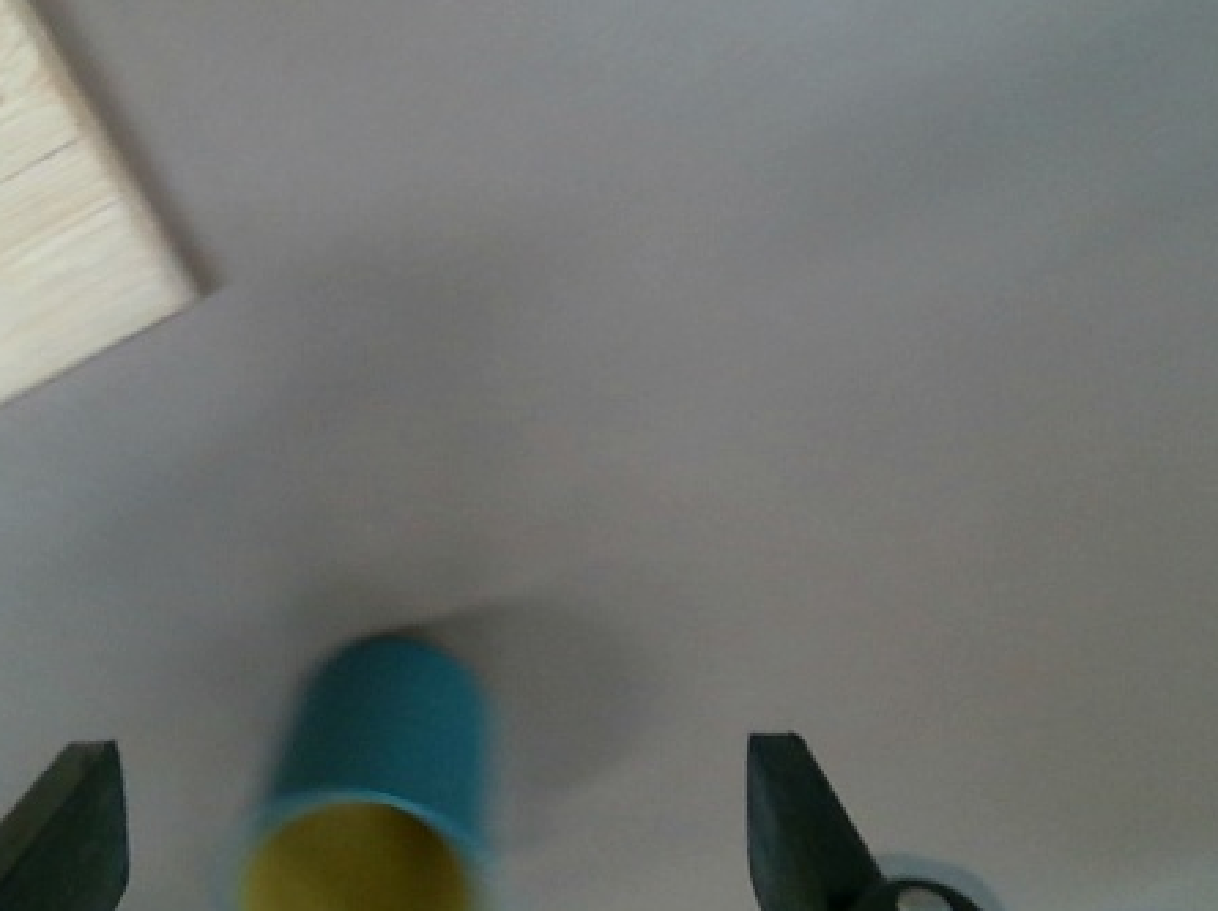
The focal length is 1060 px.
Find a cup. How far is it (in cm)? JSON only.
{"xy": [368, 849], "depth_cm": 37.6}
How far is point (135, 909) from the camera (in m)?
0.43
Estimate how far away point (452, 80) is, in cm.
34.7
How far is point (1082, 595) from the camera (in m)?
0.39
